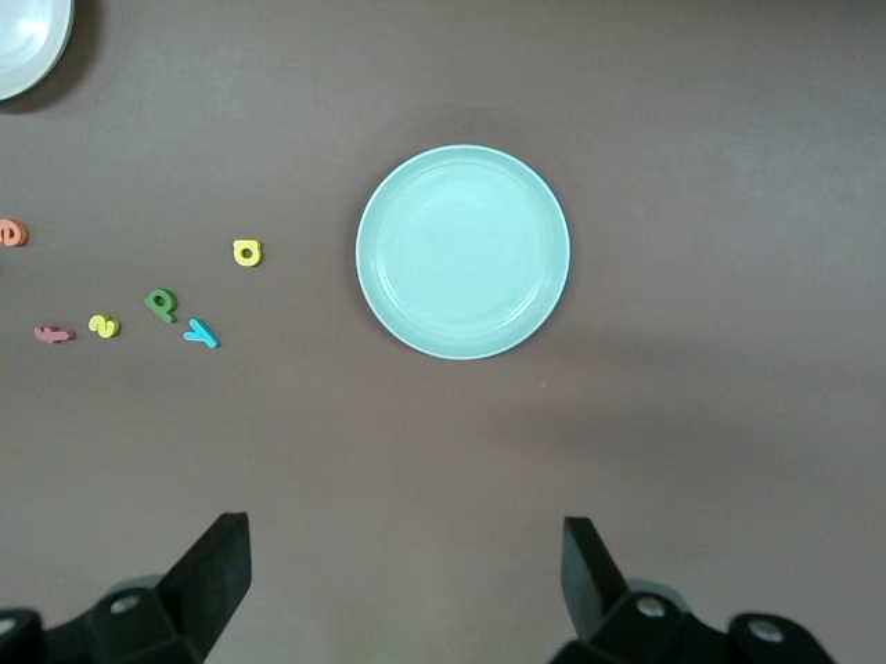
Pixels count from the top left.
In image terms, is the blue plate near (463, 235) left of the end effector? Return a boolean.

false

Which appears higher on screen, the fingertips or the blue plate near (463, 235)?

the blue plate near (463, 235)

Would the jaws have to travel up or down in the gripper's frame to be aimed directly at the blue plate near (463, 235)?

up

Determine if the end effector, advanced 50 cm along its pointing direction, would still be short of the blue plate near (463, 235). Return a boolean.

false

